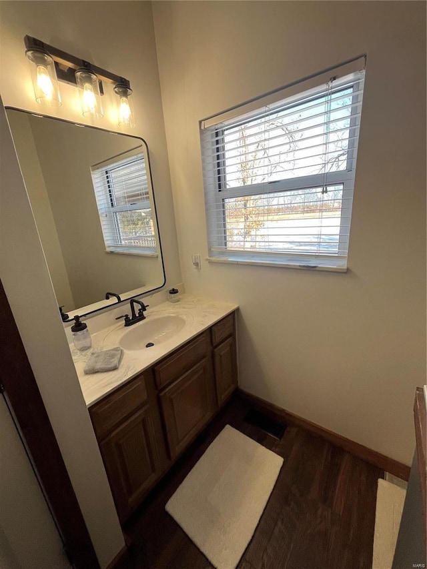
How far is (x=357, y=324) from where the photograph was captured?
4.08 feet

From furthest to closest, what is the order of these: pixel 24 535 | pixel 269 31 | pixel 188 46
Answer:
pixel 188 46
pixel 269 31
pixel 24 535

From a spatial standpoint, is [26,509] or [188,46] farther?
[188,46]

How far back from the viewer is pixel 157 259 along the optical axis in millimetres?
1729

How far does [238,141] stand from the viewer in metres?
1.42

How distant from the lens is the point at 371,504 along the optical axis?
3.92 feet

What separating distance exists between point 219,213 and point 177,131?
2.07ft

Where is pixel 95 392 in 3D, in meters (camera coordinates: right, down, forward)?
(-0.48, 0.44, 0.93)

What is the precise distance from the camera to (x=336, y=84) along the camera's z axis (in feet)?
3.50

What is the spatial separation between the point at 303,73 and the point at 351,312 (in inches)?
48.5

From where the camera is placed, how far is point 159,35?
148cm

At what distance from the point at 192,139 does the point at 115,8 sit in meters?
0.75

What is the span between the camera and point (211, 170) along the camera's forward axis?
157cm

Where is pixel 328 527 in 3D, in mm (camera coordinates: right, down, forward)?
(569, 1202, 1124)

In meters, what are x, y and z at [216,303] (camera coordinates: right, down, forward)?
(0.02, 0.15, 1.74)

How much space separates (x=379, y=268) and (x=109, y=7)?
6.60 ft

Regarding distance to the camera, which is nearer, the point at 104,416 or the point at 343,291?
the point at 104,416

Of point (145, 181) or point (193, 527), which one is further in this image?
point (145, 181)

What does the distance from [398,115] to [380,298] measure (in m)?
0.80

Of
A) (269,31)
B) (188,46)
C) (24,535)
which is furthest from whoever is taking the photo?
(188,46)

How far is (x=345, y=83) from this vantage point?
1.06 meters

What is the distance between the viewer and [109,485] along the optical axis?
991 mm

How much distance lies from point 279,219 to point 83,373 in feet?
4.39
